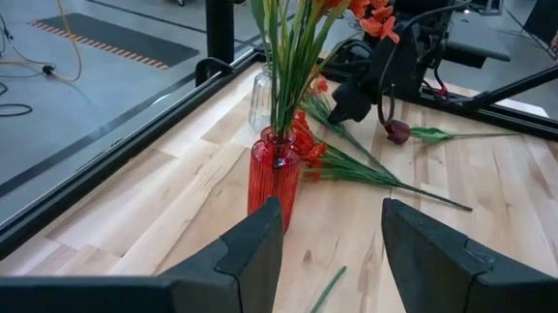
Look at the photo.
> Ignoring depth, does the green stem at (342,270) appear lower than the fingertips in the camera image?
yes
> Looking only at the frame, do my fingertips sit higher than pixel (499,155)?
no
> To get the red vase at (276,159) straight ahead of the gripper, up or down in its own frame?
down
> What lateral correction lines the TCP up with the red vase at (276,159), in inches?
1.6 inches to the left
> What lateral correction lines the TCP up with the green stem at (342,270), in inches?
1.2 inches to the right
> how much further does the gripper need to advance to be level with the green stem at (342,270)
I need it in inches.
~7.4 inches
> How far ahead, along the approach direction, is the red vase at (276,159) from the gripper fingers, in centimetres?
~19.5 centimetres
